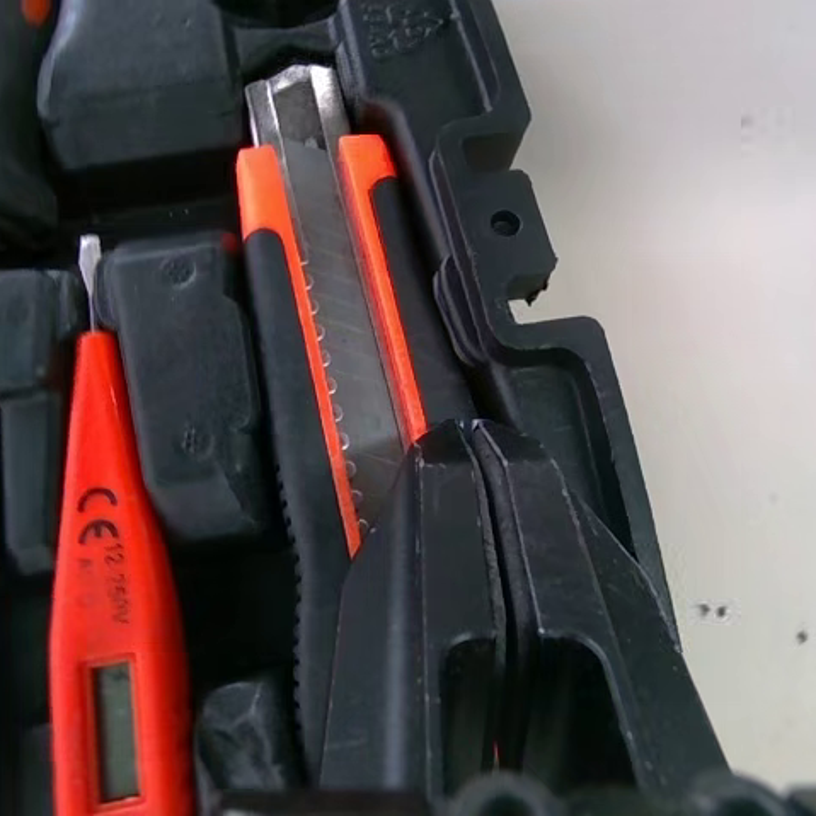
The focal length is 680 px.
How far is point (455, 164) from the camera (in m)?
0.11
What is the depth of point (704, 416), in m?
0.13
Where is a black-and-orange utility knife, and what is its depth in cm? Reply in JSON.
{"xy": [324, 339], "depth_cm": 10.8}
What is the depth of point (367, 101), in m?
0.12
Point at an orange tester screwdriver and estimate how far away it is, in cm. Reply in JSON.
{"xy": [108, 593], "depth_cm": 9.3}
